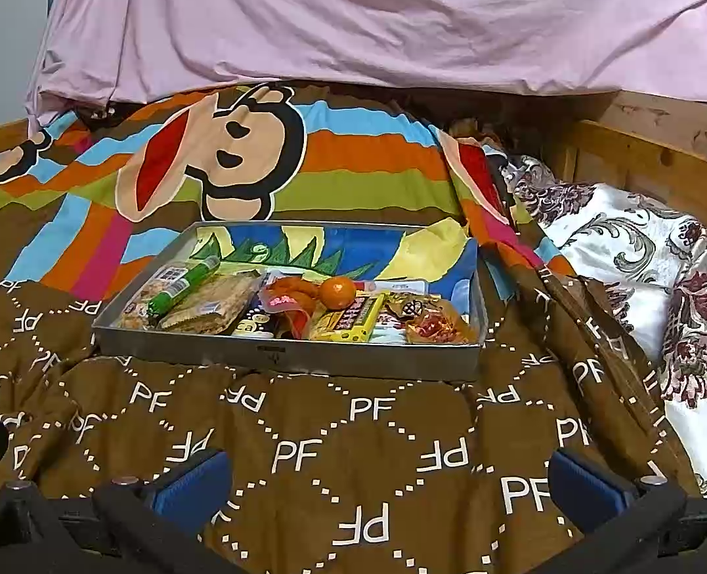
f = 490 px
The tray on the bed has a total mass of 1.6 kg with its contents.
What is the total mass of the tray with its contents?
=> The tray with its contents has a total mass of 1.6 kg.
What depth does the camera see the metal tray at pixel (279, 354) at?
=> Close to 15.5 inches.
What's farther from the viewpoint: the spot at pixel (463, 199) or the spot at pixel (482, 358)?
=> The spot at pixel (463, 199).
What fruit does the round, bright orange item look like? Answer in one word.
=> Orange
how far is the spot at pixel (688, 18) from the small orange at pixel (337, 292) in real life
=> It's about 31.4 inches.
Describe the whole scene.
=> A shallow tray holding several packets and other small items sits on a bed covered with a brown and striped cartoon bedspread. A pink cloth hangs behind it, and a white patterned fabric lies to the right. Two dark gripper fingers with blue pads reach in from the bottom corners.
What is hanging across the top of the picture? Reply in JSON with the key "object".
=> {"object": "pink cloth"}
Need depth of the green tube at pixel (181, 288) from the camera.
=> It's 18.4 inches away.
